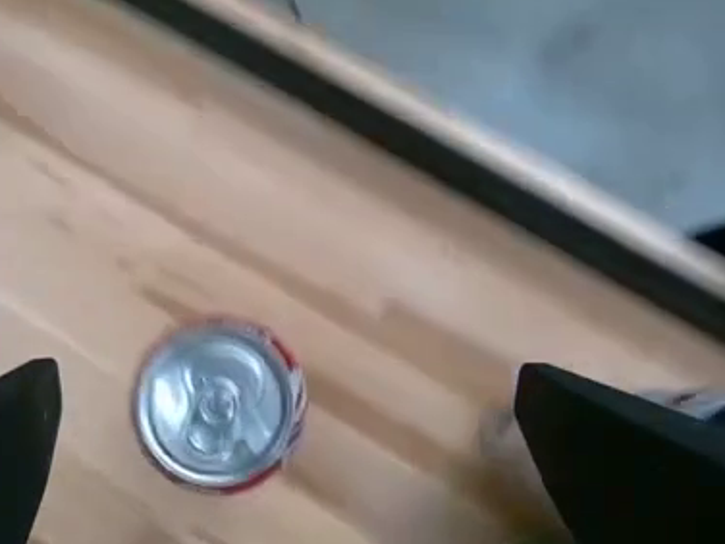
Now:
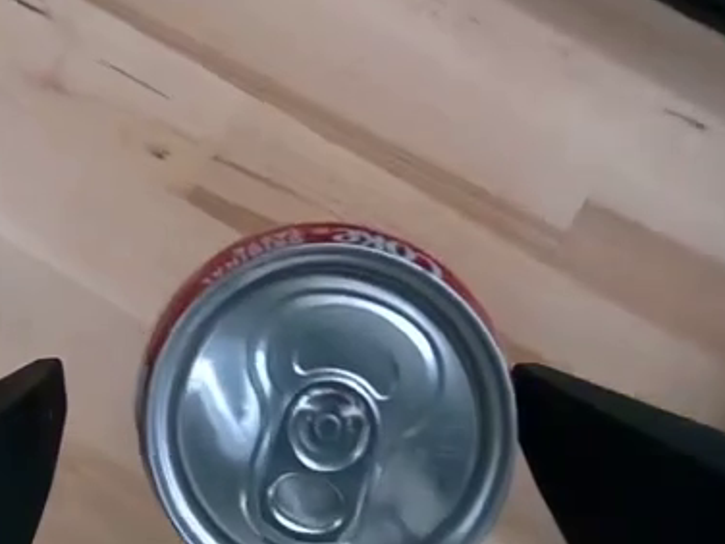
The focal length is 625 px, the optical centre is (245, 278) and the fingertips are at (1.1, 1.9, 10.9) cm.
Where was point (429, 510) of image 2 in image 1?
[259, 443]
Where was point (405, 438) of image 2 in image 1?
[250, 411]
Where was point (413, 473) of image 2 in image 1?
[253, 426]
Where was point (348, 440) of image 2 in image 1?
[224, 410]
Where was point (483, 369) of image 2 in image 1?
[284, 386]
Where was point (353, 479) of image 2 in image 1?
[227, 427]
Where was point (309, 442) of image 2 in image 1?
[208, 410]
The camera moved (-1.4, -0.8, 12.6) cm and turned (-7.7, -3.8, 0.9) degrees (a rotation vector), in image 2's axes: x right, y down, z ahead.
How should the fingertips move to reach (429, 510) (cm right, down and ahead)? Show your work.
Same point in image 1: (259, 443)
Lens distortion: small
With the camera's turn undone = (259, 443) rotated by (7.7, 3.8, -0.9) degrees = (302, 356)
Disparity in y = 356 − 510 = -154 px
Pixels from centre = 356 − 278 = 78 px
Depth = (focal length × move down − pixels from centre × move ahead) / disparity = (625 × (-0.8) − 78 × 12.6) / (-154) = (-500 − 982.8) / (-154) = -1482.8 / (-154) = 9.6 cm
Right of the camera = (x − centre x) × depth / focal length = (429 − 245) × 9.6 / 625 = 2.8 cm
Down from the camera = (y − centre y) × depth / focal length = (510 − 278) × 9.6 / 625 = 3.6 cm
From the fingertips = (right, down, depth) − fingertips = (2.8, 3.6, 9.6) − (1.1, 1.9, 10.9) = (1.7, 1.7, -1.3) cm
Between the fingers? maybe
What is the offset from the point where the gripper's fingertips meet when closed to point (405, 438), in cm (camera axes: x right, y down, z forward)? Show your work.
Same point in image 1: (250, 411)
Lens distortion: small
With the camera's turn undone = (250, 411) rotated by (7.7, 3.8, -0.9) degrees = (293, 325)
Disparity in y = 325 − 438 = -113 px
Pixels from centre = 325 − 278 = 47 px
Depth = (focal length × move down − pixels from centre × move ahead) / disparity = (625 × (-0.8) − 47 × 12.6) / (-113) = (-500 − 592.2) / (-113) = -1092.2 / (-113) = 9.7 cm
Right of the camera = (x − centre x) × depth / focal length = (405 − 245) × 9.7 / 625 = 2.5 cm
Down from the camera = (y − centre y) × depth / focal length = (438 − 278) × 9.7 / 625 = 2.5 cm
From the fingertips = (right, down, depth) − fingertips = (2.5, 2.5, 9.7) − (1.1, 1.9, 10.9) = (1.4, 0.6, -1.2) cm
Between the fingers? yes
